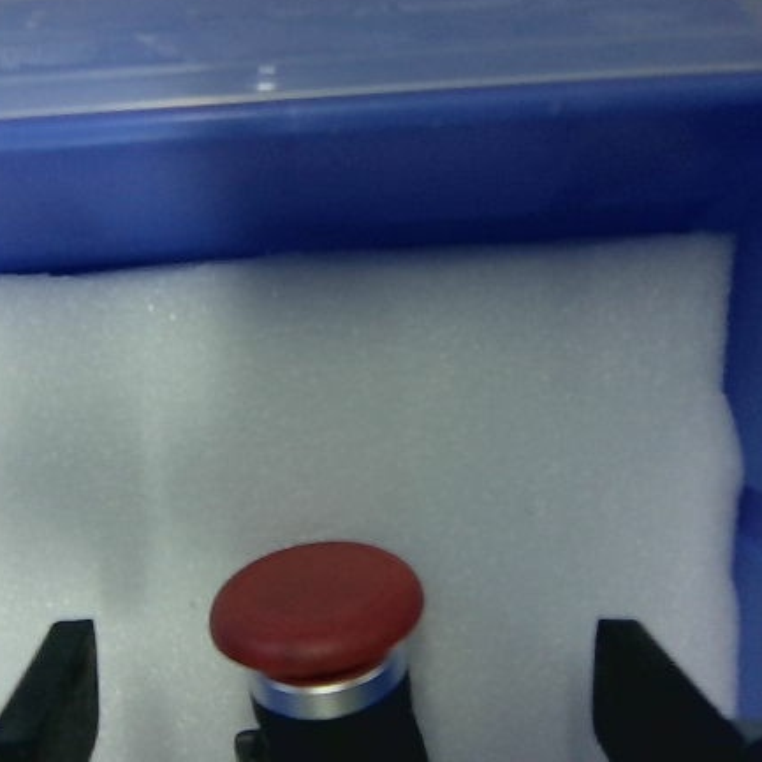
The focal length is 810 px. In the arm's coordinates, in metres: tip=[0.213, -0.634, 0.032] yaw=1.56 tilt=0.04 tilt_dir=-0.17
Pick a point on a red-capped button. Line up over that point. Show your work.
Red-capped button: at (319, 609)
Going straight down, the gripper lands at: (352, 634)
Gap right in the image ~ -0.006 m
Gap up in the image ~ 0.004 m
Image right, in the arm's axes = (cos(yaw), sin(yaw)) = (cos(1.56), sin(1.56)) = (0.011, 1.000)
Image up, in the arm's axes = (-sin(yaw), cos(yaw)) = (-1.000, 0.011)
Move = gap right * image right + gap up * image up = -0.006 * (0.011, 1.000) + 0.004 * (-1.000, 0.011) = (-0.004, -0.006) m
Goal = tip + move = (0.213, -0.634) + (-0.004, -0.006) = (0.209, -0.640) m
Distance to move = sqrt((-0.004)**2 + (-0.006)**2) = 0.007 m
Already lined up (within 0.02 m)? 0.007 < 0.02, so yes
